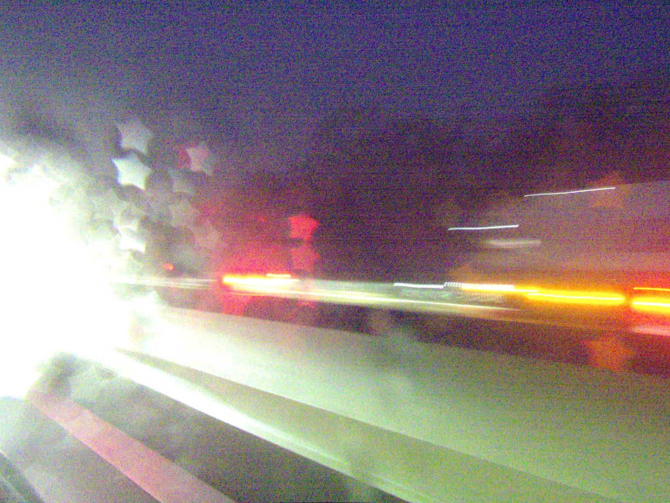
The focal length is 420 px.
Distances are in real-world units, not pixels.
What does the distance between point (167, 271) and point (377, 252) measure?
34.0m

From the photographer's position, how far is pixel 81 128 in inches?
55.5

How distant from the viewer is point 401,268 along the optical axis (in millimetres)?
42966

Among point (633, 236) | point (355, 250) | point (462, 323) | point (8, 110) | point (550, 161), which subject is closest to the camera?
point (8, 110)

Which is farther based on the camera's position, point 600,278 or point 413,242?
point 413,242

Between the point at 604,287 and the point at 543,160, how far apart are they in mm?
23187

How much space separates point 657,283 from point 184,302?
1245 centimetres

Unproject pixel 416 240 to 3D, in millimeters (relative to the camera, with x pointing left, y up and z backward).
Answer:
(-9428, 1217, -49043)

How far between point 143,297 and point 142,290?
21cm

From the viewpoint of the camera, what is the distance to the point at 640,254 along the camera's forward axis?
12038 millimetres

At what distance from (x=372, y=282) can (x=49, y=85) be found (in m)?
37.4

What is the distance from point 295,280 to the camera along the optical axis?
1671 cm

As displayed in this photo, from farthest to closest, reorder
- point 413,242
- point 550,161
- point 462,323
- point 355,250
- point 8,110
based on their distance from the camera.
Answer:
1. point 355,250
2. point 413,242
3. point 550,161
4. point 462,323
5. point 8,110

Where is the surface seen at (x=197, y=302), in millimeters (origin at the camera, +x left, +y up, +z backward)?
(2783, -995, -8402)

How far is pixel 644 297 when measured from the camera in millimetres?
11941

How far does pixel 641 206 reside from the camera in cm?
1209

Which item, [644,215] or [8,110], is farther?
[644,215]

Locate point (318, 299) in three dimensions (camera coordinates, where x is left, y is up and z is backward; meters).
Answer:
(0.25, -0.70, -6.32)

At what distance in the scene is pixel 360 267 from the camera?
1659 inches

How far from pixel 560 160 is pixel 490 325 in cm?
2608

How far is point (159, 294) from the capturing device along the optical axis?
9472 mm

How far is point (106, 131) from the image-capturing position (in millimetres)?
1475
